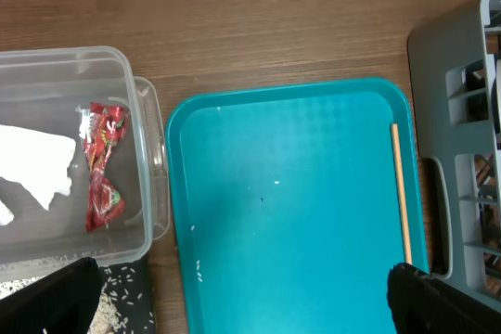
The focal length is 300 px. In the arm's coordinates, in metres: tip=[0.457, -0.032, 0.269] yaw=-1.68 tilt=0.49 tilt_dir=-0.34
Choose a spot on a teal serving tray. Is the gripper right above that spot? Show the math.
Teal serving tray: pixel (301, 204)
Where the gripper would land: (218, 200)
Error right in the picture ≈ 0.101 m
Error up in the picture ≈ -0.006 m
Picture right, in the arm's axes = (cos(yaw), sin(yaw)) = (cos(-1.68), sin(-1.68)) = (-0.109, -0.994)
Picture up, in the arm's axes = (-sin(yaw), cos(yaw)) = (0.994, -0.109)
Move = error right · picture right + error up · picture up = 0.101 · (-0.109, -0.994) + (-0.006) · (0.994, -0.109) = (-0.017, -0.100) m
Goal = tip + move = (0.457, -0.032) + (-0.017, -0.100) = (0.440, -0.132) m
Length of the move = √((-0.017)² + (-0.100)²) = 0.101 m
Lined up (within 0.02 m)? 0.101 ≥ 0.02, so no
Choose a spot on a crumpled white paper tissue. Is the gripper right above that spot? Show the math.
Crumpled white paper tissue: pixel (4, 172)
Where the gripper would land: (218, 200)
Error right in the picture ≈ -0.222 m
Error up in the picture ≈ 0.031 m
Picture right, in the arm's axes = (cos(yaw), sin(yaw)) = (cos(-1.68), sin(-1.68)) = (-0.109, -0.994)
Picture up, in the arm's axes = (-sin(yaw), cos(yaw)) = (0.994, -0.109)
Move = error right · picture right + error up · picture up = -0.222 · (-0.109, -0.994) + 0.031 · (0.994, -0.109) = (0.055, 0.217) m
Goal = tip + move = (0.457, -0.032) + (0.055, 0.217) = (0.512, 0.185) m
Length of the move = √(0.055² + 0.217²) = 0.224 m
Lined up (within 0.02 m)? 0.224 ≥ 0.02, so no
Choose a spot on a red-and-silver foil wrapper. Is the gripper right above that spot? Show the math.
Red-and-silver foil wrapper: pixel (100, 166)
Where the gripper would land: (218, 200)
Error right in the picture ≈ -0.121 m
Error up in the picture ≈ 0.038 m
Picture right, in the arm's axes = (cos(yaw), sin(yaw)) = (cos(-1.68), sin(-1.68)) = (-0.109, -0.994)
Picture up, in the arm's axes = (-sin(yaw), cos(yaw)) = (0.994, -0.109)
Move = error right · picture right + error up · picture up = -0.121 · (-0.109, -0.994) + 0.038 · (0.994, -0.109) = (0.051, 0.116) m
Goal = tip + move = (0.457, -0.032) + (0.051, 0.116) = (0.508, 0.084) m
Length of the move = √(0.051² + 0.116²) = 0.127 m
Lined up (within 0.02 m)? 0.127 ≥ 0.02, so no
